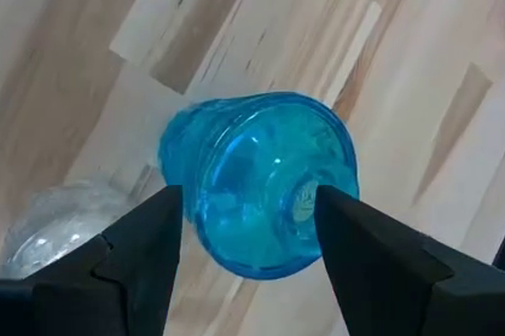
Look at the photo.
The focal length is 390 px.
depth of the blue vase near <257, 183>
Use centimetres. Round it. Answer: 13
